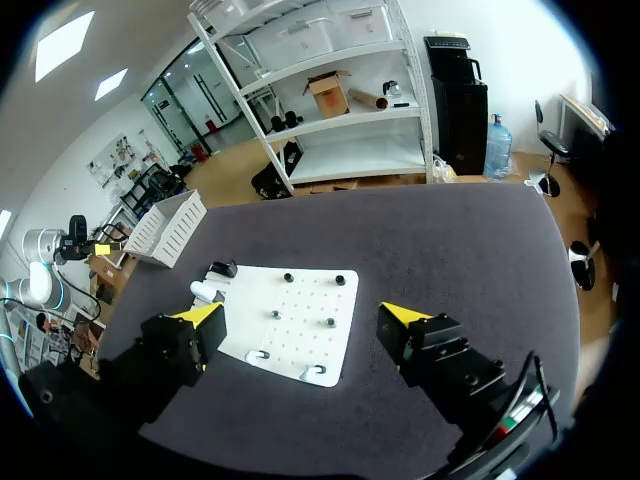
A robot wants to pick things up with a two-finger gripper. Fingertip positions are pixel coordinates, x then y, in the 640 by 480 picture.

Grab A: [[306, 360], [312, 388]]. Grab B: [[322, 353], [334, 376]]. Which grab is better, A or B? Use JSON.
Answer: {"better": "A", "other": "slips"}

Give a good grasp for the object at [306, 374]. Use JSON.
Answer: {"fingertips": [[306, 362], [319, 384]]}

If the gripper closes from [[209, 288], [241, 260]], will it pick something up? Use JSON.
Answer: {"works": false, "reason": "slips"}

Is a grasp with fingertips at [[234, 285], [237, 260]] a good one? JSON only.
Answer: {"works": true}

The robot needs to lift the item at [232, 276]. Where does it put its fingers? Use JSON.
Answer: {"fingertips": [[210, 274], [244, 270]]}

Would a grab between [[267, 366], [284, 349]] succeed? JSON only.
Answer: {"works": false, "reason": "finger_hits_object"}

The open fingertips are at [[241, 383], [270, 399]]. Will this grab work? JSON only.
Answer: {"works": false, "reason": "misses"}

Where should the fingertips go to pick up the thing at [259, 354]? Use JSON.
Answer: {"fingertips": [[253, 366], [269, 349]]}

